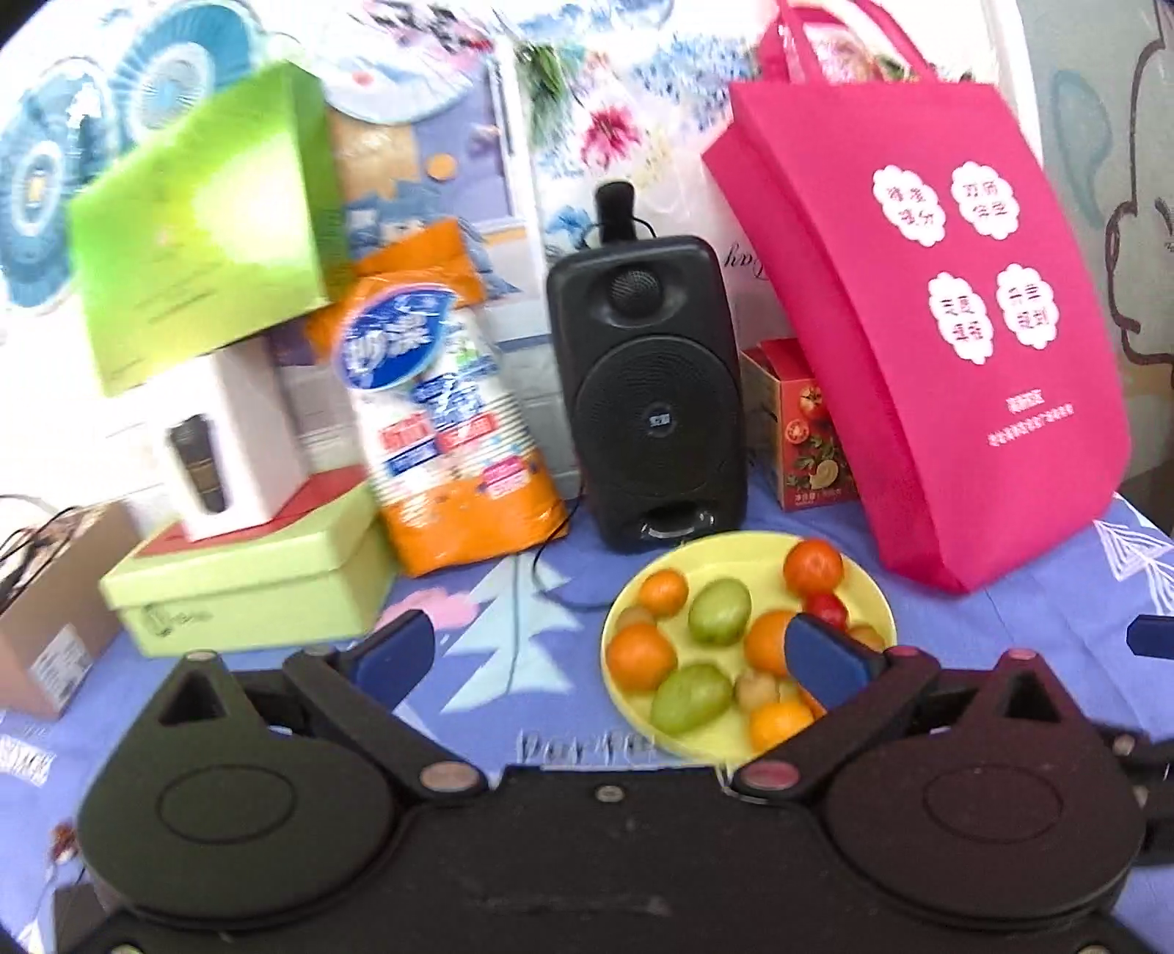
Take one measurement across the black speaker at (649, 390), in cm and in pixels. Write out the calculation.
Physical span ≈ 12.2 cm
Endpoints: (566, 406), (738, 373)
Apparent span = √((738 − 566)² + (406 − 373)²) = 175 px
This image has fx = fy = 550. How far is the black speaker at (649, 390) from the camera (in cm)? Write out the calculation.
Depth = focal length × physical span / apparent span = 550 × 12.2 / 175 = 38.3 cm
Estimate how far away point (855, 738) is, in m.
0.06
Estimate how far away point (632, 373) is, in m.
0.36
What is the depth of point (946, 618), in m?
0.30
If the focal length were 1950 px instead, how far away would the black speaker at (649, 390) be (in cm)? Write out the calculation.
Depth = focal length × physical span / apparent span = 1950 × 12.2 / 175 = 135.9 cm
